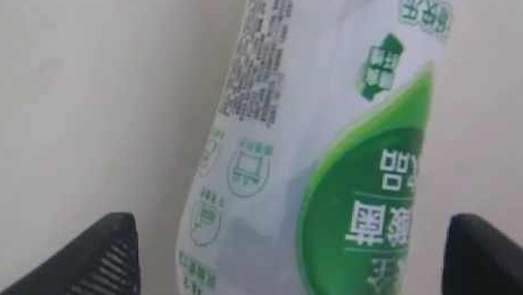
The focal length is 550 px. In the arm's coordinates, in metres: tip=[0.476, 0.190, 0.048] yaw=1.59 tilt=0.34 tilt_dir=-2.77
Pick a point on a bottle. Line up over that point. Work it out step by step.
Bottle: at (325, 134)
Where the gripper would land: (299, 246)
Error right in the image ~ 0.005 m
Error up in the image ~ 0.025 m
Image right, in the arm's axes = (cos(yaw), sin(yaw)) = (cos(1.59), sin(1.59)) = (-0.019, 1.000)
Image up, in the arm's axes = (-sin(yaw), cos(yaw)) = (-1.000, -0.019)
Move = error right * image right + error up * image up = 0.005 * (-0.019, 1.000) + 0.025 * (-1.000, -0.019) = (-0.025, 0.005) m
New position = tip + move = (0.476, 0.190) + (-0.025, 0.005) = (0.451, 0.195) m
Distance to move = sqrt((-0.025)**2 + 0.005**2) = 0.025 m
Lined up to begin with (within 0.02 m)? 0.025 >= 0.02, so no
